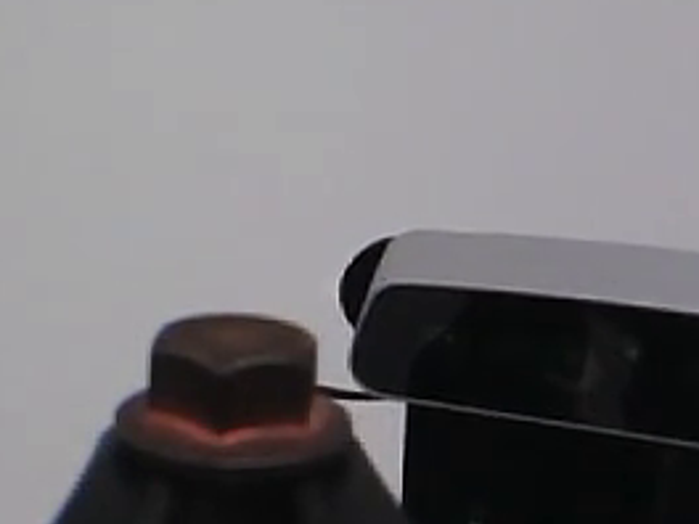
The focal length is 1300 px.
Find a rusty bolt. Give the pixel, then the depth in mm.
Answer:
(229, 379), 107 mm

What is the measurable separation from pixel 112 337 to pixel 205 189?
0.09 metres

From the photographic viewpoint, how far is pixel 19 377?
2.226 feet

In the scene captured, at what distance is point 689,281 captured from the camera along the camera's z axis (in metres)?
0.21

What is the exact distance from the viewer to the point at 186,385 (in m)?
0.11

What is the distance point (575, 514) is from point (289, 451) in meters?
0.13

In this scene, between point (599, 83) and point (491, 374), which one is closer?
point (491, 374)

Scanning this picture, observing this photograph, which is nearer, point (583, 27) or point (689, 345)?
point (689, 345)

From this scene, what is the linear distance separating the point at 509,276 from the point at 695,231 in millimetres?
413

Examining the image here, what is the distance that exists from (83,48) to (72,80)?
0.056ft

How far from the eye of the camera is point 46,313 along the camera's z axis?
0.67 meters

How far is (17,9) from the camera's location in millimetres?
630

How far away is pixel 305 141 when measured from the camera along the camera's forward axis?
63.2 cm

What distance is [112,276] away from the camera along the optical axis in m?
0.66

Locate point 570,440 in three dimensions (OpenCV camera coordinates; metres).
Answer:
(0.036, 0.030, 0.228)

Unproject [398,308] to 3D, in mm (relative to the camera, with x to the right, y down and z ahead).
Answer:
(8, 8, 227)

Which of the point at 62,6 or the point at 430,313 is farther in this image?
the point at 62,6

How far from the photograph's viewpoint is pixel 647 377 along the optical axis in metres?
0.22
